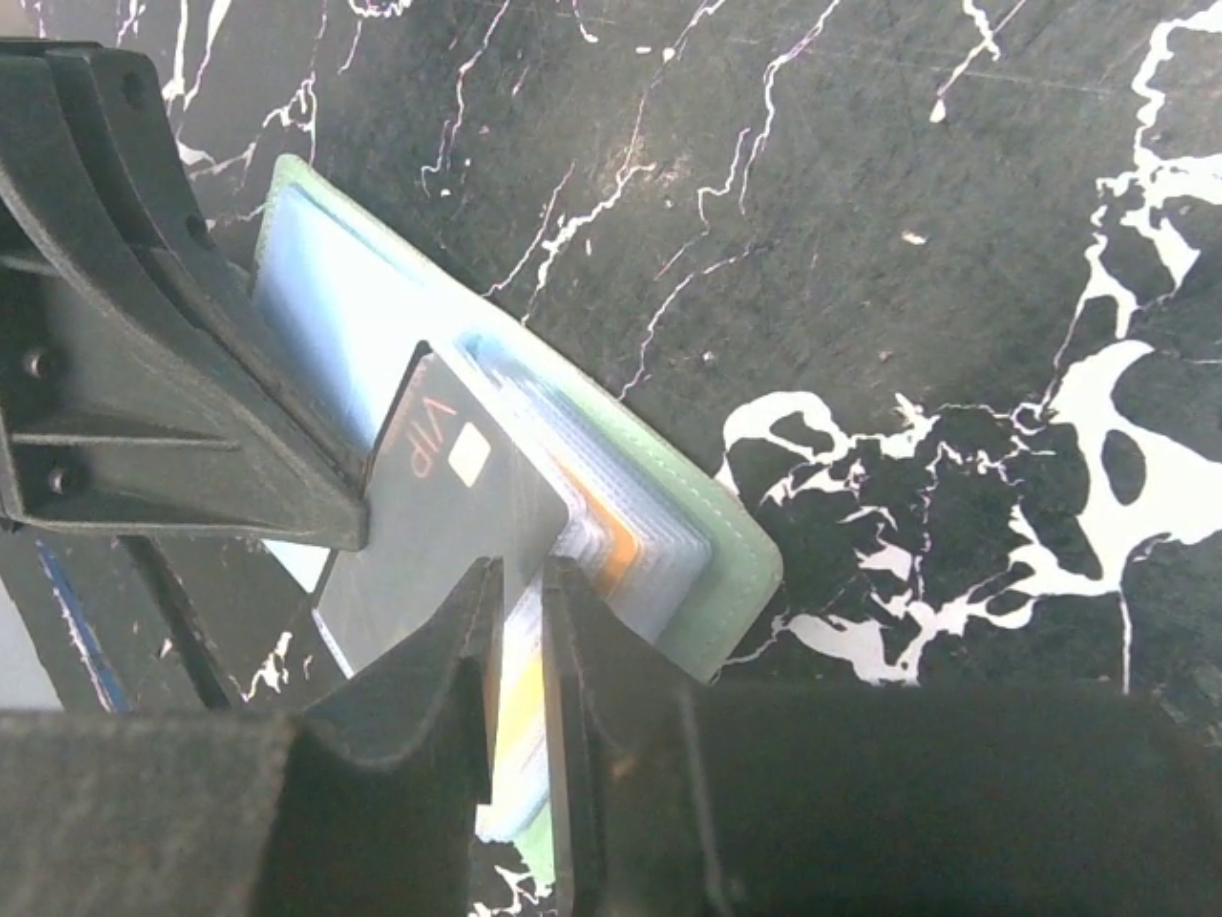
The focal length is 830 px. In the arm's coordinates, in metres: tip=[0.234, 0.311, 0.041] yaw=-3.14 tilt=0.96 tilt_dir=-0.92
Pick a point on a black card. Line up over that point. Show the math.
Black card: at (466, 505)
Spot straight below the gripper: (608, 543)
Offset right in the image ≈ -0.022 m
Offset up in the image ≈ 0.008 m
Image right, in the arm's axes = (cos(yaw), sin(yaw)) = (cos(-3.14), sin(-3.14)) = (-1.000, -0.002)
Image up, in the arm's axes = (-sin(yaw), cos(yaw)) = (0.002, -1.000)
Move = offset right · image right + offset up · image up = -0.022 · (-1.000, -0.002) + 0.008 · (0.002, -1.000) = (0.022, -0.008) m
New position = tip + move = (0.234, 0.311) + (0.022, -0.008) = (0.256, 0.303) m
Distance to move = √(0.022² + (-0.008)²) = 0.023 m
Already lined up (within 0.02 m)? 0.023 ≥ 0.02, so no
